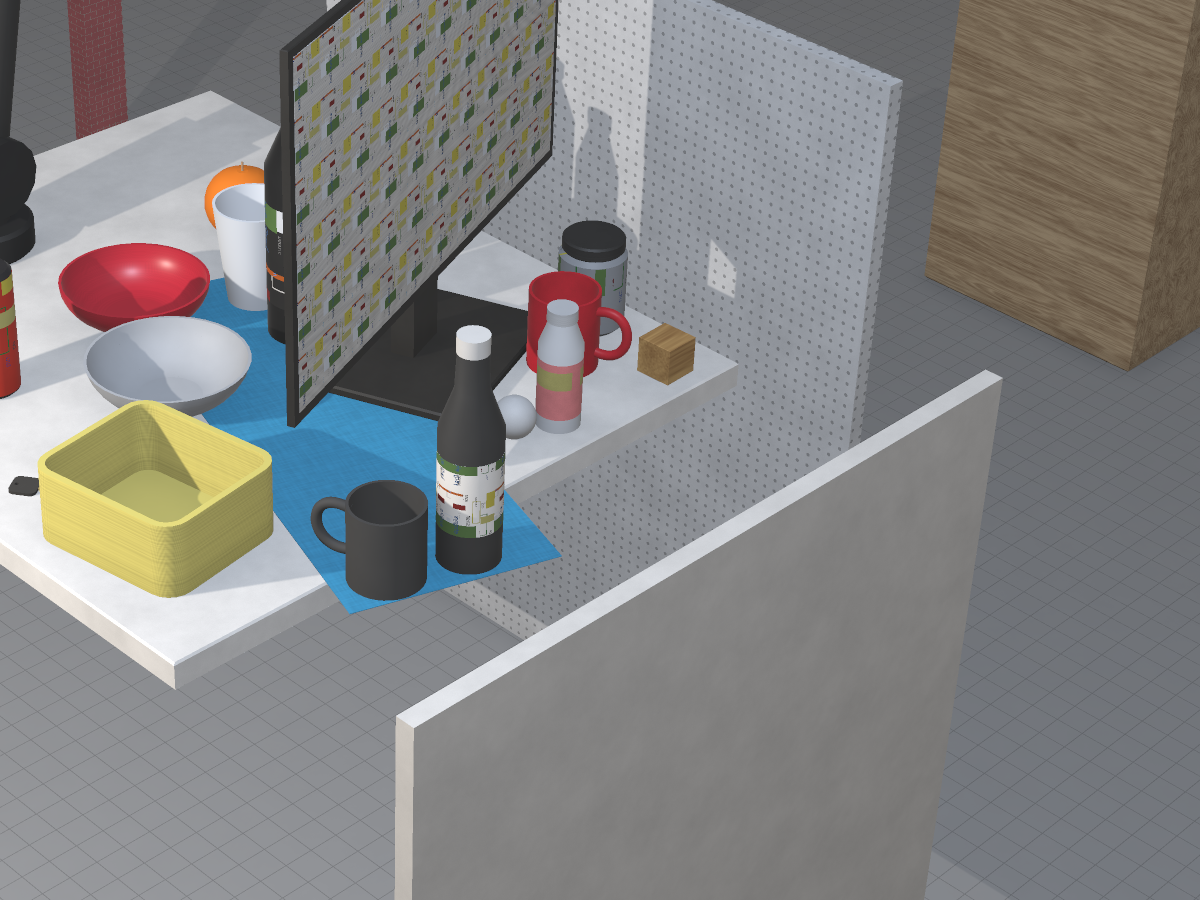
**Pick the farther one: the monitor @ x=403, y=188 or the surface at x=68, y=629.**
surface at x=68, y=629

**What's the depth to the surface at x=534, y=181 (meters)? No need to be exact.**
3.1

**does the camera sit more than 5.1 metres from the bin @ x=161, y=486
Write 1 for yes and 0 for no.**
0

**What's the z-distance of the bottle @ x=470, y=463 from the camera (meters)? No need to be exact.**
2.3

